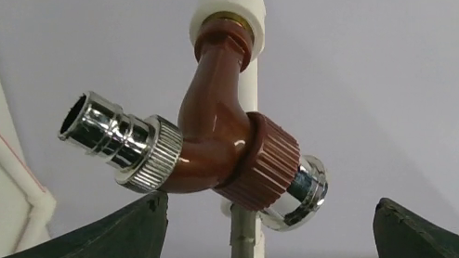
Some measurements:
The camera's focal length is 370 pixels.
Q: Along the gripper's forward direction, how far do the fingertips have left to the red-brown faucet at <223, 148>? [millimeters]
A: Around 8 mm
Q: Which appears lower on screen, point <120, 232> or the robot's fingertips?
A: Point <120, 232>
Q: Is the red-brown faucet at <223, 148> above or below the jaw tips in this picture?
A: Above
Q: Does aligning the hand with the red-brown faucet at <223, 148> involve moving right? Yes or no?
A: No
